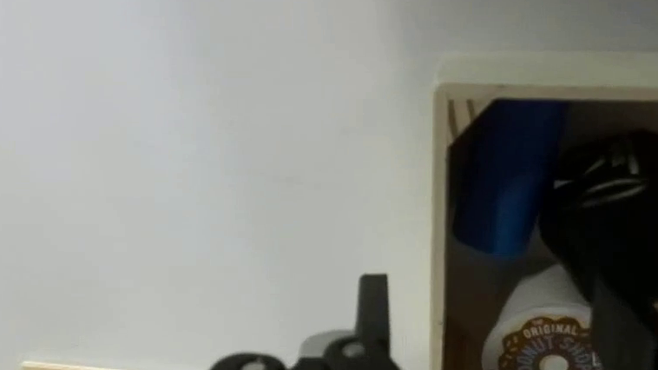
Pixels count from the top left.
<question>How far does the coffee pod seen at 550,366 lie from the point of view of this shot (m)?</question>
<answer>0.215 m</answer>
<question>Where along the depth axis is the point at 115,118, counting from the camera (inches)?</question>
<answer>10.6 in</answer>
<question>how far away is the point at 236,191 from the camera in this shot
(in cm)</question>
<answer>26.9 cm</answer>
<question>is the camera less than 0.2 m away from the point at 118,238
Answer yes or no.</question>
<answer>no</answer>
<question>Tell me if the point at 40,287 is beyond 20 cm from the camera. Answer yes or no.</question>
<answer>yes</answer>
